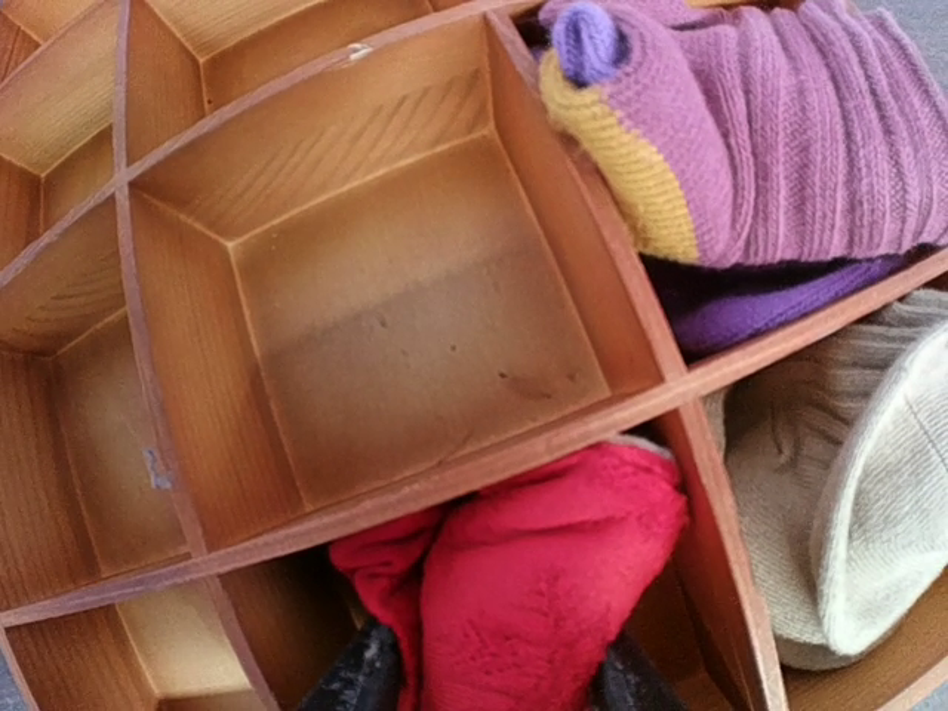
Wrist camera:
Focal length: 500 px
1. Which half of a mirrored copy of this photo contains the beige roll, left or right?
left
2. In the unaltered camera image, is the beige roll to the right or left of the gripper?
right
